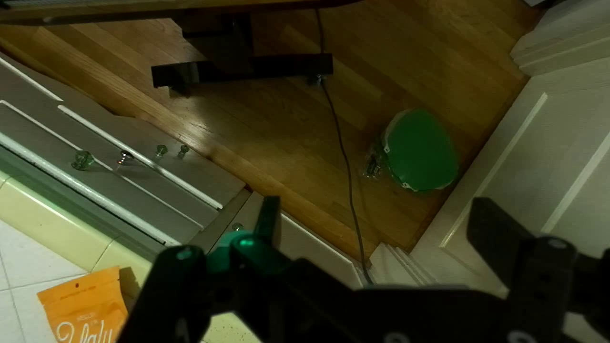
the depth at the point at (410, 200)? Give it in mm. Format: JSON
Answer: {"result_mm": 1450}
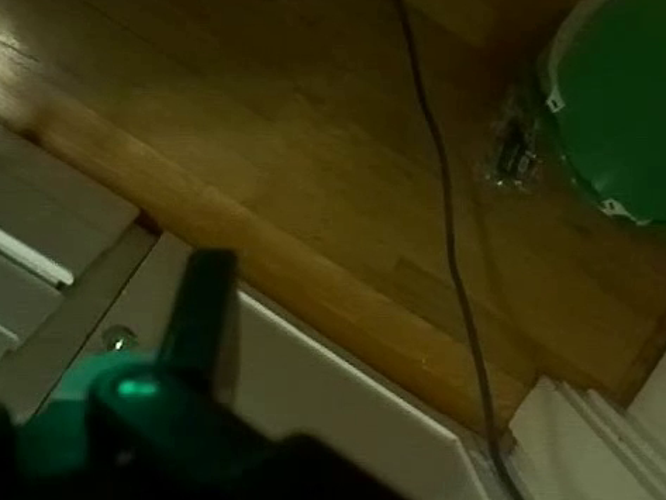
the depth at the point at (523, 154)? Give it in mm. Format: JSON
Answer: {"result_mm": 1397}
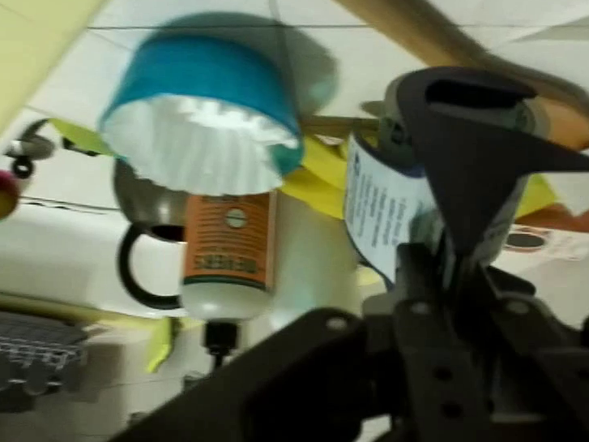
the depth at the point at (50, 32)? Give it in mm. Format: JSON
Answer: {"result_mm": 329}
